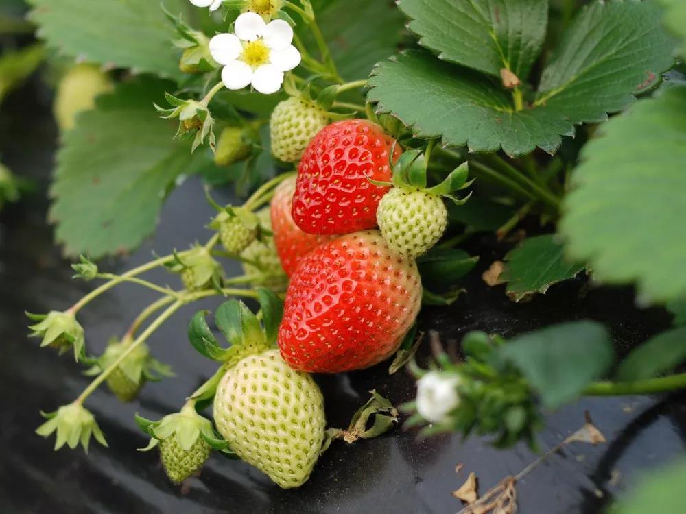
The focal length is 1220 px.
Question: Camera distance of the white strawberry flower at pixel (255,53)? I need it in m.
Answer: Measured from the camera, the white strawberry flower at pixel (255,53) is 0.314 m away.

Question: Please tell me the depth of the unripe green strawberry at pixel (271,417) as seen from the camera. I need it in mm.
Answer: The distance from the camera to the unripe green strawberry at pixel (271,417) is 306 mm.

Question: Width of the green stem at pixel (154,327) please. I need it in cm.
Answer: A gripper closing on the green stem at pixel (154,327) needs an opening of about 0.2 cm.

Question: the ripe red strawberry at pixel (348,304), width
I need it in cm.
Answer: The true width of the ripe red strawberry at pixel (348,304) is 3.9 cm.

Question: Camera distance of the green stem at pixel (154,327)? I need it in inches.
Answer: The green stem at pixel (154,327) lies at roughly 13.3 in from the camera.

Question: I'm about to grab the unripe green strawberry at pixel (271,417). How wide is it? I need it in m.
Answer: Width-wise, the unripe green strawberry at pixel (271,417) comes in at 0.027 m.

